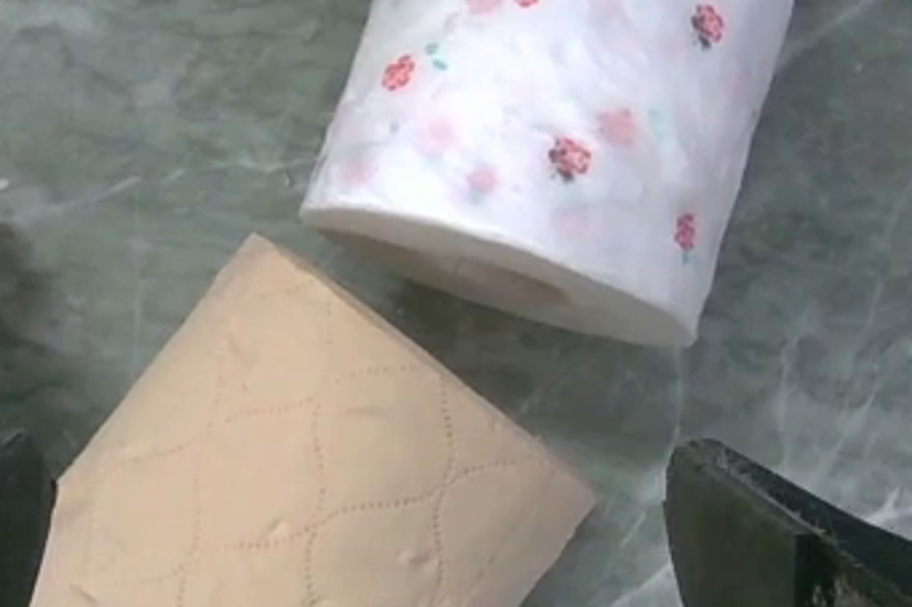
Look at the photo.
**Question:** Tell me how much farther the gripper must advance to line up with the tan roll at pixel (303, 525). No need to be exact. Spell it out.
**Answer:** three centimetres

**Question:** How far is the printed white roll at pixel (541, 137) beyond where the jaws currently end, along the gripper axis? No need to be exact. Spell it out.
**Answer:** ten centimetres

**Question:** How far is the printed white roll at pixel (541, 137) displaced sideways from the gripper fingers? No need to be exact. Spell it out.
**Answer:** right by three centimetres

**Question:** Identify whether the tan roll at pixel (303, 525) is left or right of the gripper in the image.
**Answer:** left

